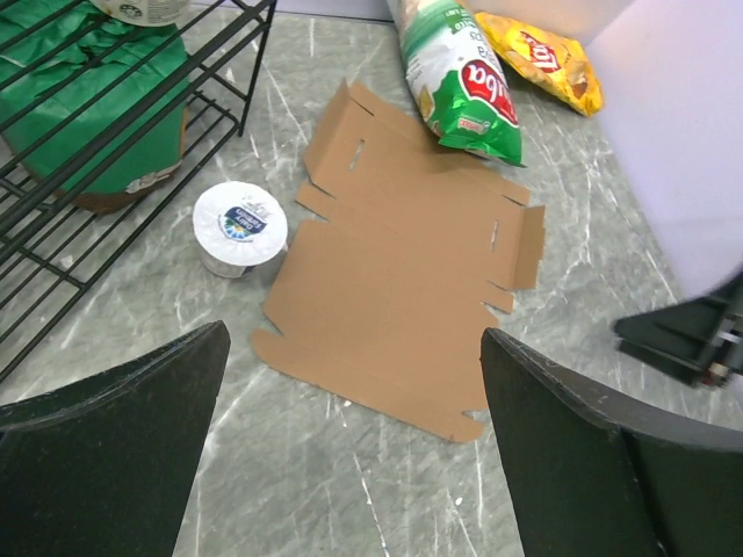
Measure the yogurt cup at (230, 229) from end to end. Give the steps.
Actual size ~ 7.4 cm
Edge pixels: (199, 248), (277, 202)
Size in pixels = sqrt((277 - 199)**2 + (248 - 202)**2) = 91 px
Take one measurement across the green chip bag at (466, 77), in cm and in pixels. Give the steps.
Actual size ~ 10.3 cm
Edge pixels: (413, 94), (500, 68)
Size in pixels = sqrt((500 - 413)**2 + (94 - 68)**2) = 91 px
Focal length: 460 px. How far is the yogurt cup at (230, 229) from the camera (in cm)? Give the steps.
Depth = focal length * actual size / size in pixels = 460 * 7.4 / 91 = 37.4 cm
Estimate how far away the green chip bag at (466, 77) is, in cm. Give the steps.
Depth = focal length * actual size / size in pixels = 460 * 10.3 / 91 = 52.1 cm
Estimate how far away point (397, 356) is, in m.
0.45
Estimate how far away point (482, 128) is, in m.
0.51
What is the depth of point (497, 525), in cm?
43.4
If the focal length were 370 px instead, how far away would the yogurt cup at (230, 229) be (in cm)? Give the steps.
Depth = focal length * actual size / size in pixels = 370 * 7.4 / 91 = 30.1 cm
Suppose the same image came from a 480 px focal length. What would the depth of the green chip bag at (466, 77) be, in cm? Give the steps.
Depth = focal length * actual size / size in pixels = 480 * 10.3 / 91 = 54.3 cm
